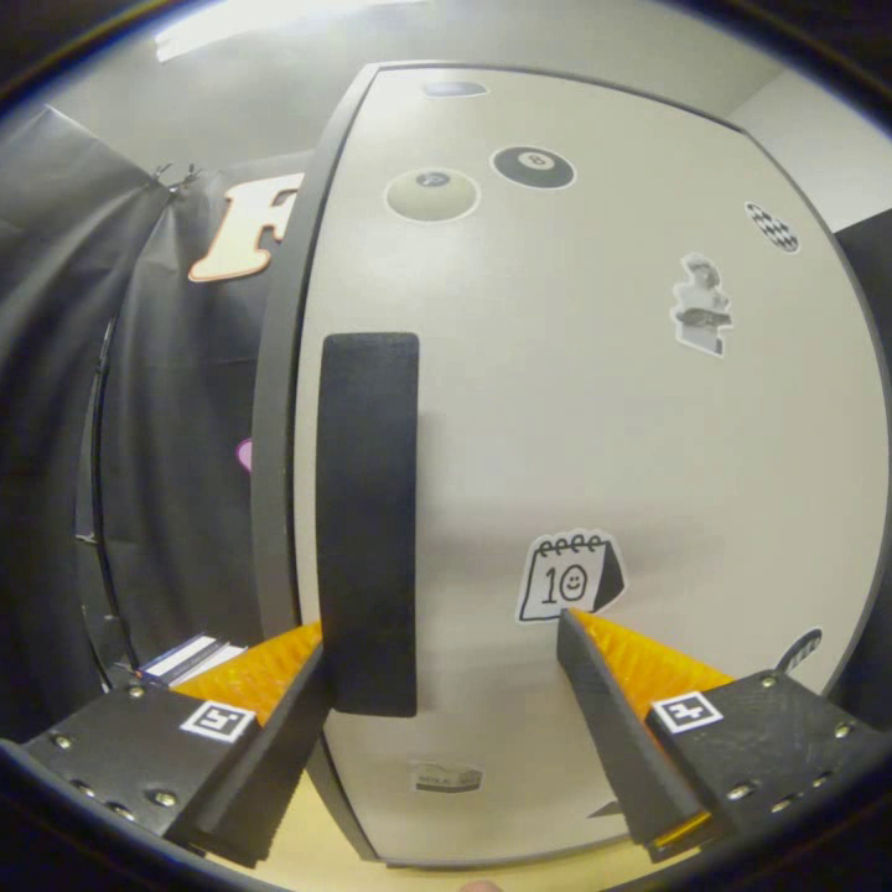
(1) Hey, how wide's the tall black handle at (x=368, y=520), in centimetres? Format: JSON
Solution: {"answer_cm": 2.9}
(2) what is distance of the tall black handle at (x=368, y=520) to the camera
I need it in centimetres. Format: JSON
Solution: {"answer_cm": 11.4}
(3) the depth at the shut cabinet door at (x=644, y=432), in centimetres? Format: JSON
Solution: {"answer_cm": 15.6}
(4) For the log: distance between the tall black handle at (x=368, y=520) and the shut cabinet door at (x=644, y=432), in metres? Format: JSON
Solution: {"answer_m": 0.116}
